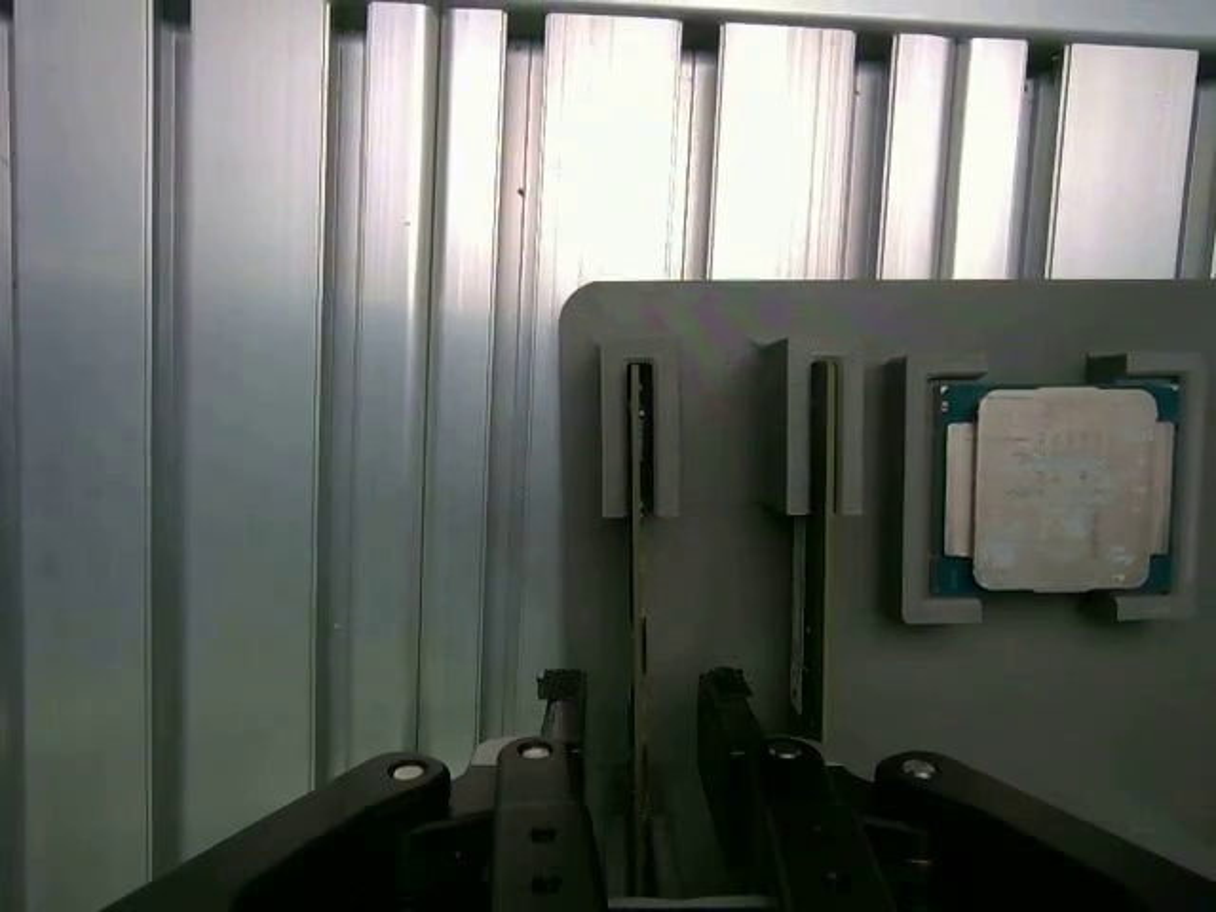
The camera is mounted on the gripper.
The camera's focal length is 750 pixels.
Which direction, left or right, would a camera pan that heads away from the grey parts tray near (1078, 703)?
left
Should a planner that only sees the left half of the picture be able to grasp the grey parts tray near (1078, 703)?
no
